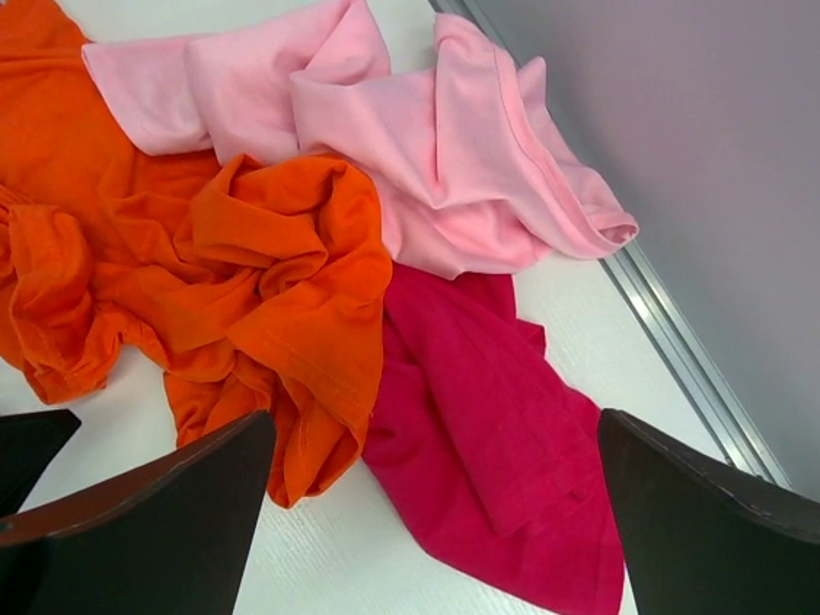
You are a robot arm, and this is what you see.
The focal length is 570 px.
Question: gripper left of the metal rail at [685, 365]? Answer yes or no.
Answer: yes

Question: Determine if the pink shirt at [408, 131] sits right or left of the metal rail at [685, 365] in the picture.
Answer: left

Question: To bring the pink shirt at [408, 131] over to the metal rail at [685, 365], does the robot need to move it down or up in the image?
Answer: down

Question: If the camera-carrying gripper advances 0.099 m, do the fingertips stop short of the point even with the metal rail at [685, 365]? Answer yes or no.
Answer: yes

